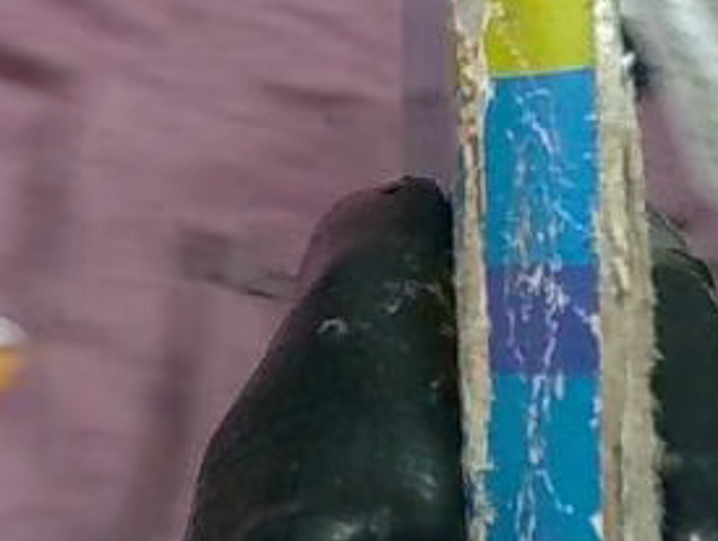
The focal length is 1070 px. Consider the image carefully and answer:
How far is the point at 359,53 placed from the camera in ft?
1.269

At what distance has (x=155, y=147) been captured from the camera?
31.0 cm

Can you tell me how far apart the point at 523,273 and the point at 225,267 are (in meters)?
0.218

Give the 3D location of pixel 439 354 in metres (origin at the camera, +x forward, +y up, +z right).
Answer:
(0.069, -0.005, 0.005)

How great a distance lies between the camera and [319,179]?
0.319 meters

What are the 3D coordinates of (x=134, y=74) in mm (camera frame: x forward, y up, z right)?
(367, 68, -77)

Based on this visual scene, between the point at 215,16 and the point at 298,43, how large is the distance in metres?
0.033

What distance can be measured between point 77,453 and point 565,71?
194mm

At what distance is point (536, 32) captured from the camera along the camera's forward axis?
6.5 centimetres

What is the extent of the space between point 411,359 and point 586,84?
20 mm

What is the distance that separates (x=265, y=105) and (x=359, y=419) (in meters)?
0.309

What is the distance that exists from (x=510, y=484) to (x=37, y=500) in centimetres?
18.7

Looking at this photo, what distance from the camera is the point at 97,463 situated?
236 millimetres

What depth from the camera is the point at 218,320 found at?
0.265 meters

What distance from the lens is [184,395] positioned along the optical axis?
251mm

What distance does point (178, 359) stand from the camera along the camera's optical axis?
0.255 metres

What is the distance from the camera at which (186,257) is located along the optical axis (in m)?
0.277

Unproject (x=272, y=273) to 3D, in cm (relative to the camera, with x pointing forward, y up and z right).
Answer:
(28.0, 0.0, -2.2)
